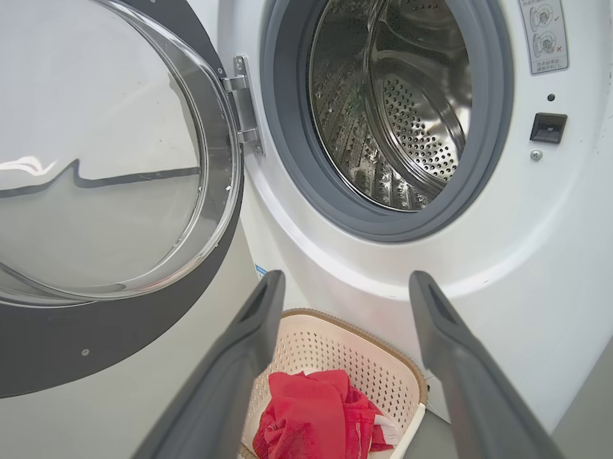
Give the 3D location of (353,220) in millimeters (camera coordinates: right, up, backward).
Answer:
(62, 11, -401)

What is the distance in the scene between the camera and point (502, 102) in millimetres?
219

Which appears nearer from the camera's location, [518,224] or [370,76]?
[518,224]

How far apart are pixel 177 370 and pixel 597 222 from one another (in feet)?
2.15

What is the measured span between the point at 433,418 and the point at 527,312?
271mm

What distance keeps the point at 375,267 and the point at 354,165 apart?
0.25 m

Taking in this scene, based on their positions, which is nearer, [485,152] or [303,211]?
[485,152]

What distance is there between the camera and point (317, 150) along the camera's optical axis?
46.1 cm

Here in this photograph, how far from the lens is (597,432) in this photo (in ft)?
1.24

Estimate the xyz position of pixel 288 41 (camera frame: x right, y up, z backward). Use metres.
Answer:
(-0.021, 0.223, -0.369)

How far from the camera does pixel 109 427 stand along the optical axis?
0.51 meters

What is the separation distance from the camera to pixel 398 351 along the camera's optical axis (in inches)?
16.25

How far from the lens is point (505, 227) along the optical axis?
25.5 centimetres

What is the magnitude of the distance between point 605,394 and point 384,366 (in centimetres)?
35.1

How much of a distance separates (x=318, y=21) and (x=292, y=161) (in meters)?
0.17

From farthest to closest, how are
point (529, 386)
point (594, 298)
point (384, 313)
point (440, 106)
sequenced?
point (440, 106), point (384, 313), point (529, 386), point (594, 298)

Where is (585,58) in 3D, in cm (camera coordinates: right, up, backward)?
(17.5, 10.8, -17.3)

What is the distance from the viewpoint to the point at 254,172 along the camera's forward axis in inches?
19.80

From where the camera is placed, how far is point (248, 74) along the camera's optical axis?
0.42 meters

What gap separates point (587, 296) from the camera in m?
0.21

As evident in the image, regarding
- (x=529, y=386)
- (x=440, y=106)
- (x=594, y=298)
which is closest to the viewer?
(x=594, y=298)

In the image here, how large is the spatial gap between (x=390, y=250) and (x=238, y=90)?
0.951 ft

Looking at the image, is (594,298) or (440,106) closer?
(594,298)
